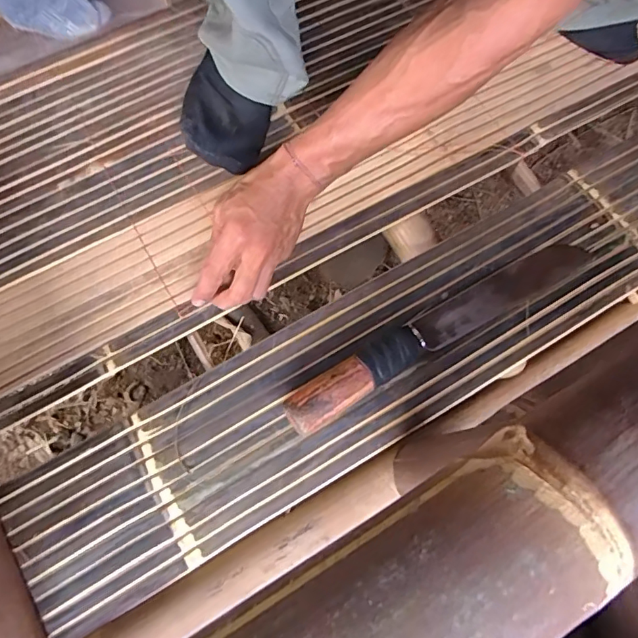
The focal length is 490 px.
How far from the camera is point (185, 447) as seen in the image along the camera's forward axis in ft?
1.441

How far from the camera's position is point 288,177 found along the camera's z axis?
0.426 m

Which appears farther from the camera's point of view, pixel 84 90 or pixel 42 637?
pixel 84 90

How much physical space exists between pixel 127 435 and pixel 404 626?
0.347 m

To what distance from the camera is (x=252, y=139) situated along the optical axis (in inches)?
19.99

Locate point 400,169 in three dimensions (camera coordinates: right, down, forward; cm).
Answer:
(8.9, -16.4, 53.3)

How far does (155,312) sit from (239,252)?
11.8 centimetres

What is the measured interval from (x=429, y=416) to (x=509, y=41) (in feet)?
1.001

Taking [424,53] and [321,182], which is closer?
[424,53]

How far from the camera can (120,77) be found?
0.551 meters

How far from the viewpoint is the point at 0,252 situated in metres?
0.484

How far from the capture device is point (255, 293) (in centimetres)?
44.4

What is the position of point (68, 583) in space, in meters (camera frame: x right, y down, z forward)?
(-0.212, 0.223, 0.411)

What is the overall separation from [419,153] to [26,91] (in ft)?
1.451

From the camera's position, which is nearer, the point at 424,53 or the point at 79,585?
the point at 424,53

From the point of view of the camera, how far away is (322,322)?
47.7 centimetres

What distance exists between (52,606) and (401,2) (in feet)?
2.424

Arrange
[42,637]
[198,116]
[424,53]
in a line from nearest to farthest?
[424,53] → [42,637] → [198,116]

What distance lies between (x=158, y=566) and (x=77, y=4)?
1.749 feet

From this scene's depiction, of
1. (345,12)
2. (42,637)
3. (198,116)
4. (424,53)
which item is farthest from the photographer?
(345,12)

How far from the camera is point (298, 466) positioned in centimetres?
43.4

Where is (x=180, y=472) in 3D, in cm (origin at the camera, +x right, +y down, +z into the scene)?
(-12.3, 13.7, 43.4)

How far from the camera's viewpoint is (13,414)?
445 millimetres
